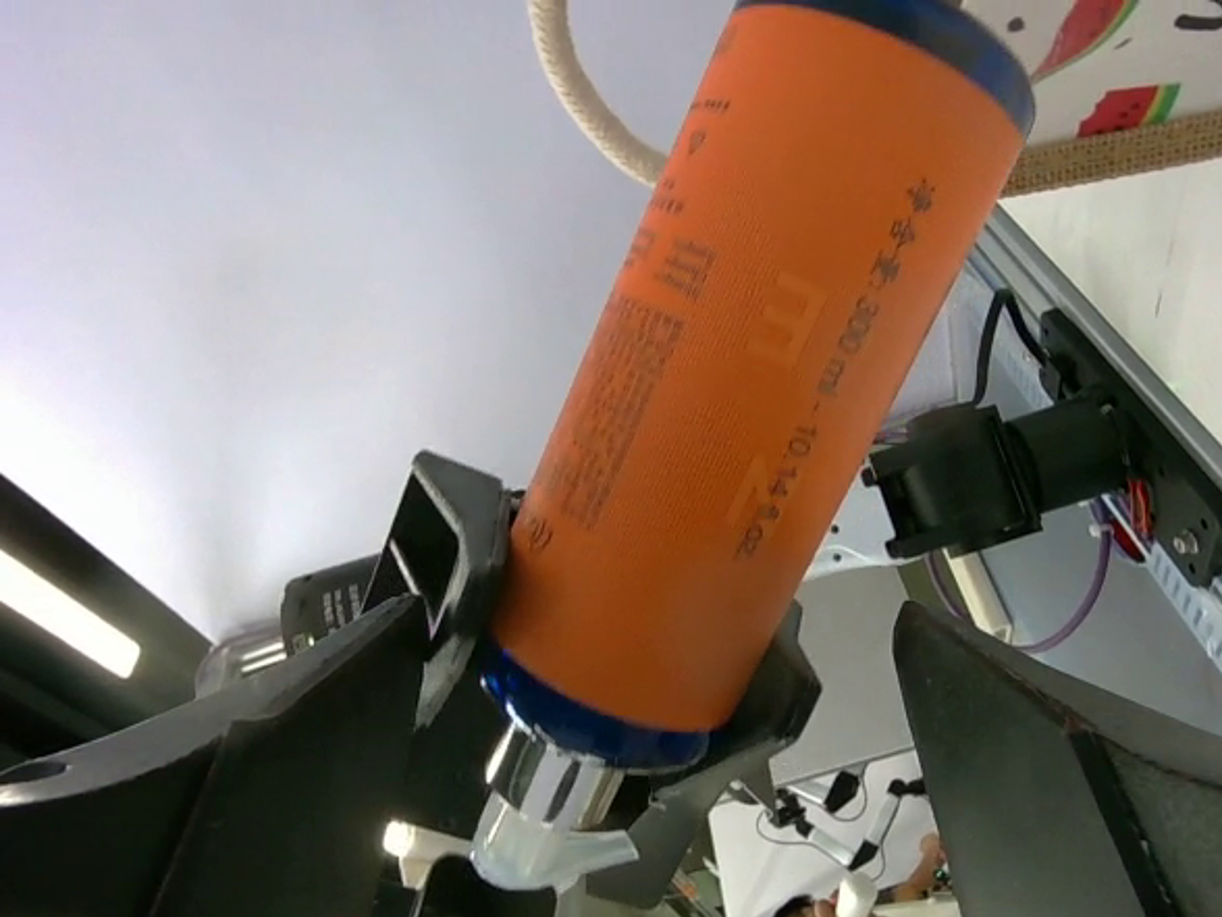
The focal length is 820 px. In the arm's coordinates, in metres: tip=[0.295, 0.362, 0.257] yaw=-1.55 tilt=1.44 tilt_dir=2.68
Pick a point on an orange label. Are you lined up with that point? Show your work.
Orange label: pixel (838, 171)
Spot straight below the gripper: (663, 613)
Gap right in the image ≈ -0.064 m (measured in the arm's xy plane; from this camera angle, the point appears right of the landing spot)
Gap up in the image ≈ -0.002 m
Image right, in the arm's axes = (cos(yaw), sin(yaw)) = (cos(-1.55), sin(-1.55)) = (0.021, -1.000)
Image up, in the arm's axes = (-sin(yaw), cos(yaw)) = (1.000, 0.021)
Move = gap right × image right + gap up × image up = -0.064 × (0.021, -1.000) + (-0.002) × (1.000, 0.021) = (-0.003, 0.064) m
Target = tip + move = (0.295, 0.362) + (-0.003, 0.064) = (0.292, 0.426) m
Distance to move = √((-0.003)² + 0.064²) = 0.064 m
Lined up (within 0.02 m)? 0.064 ≥ 0.02, so no
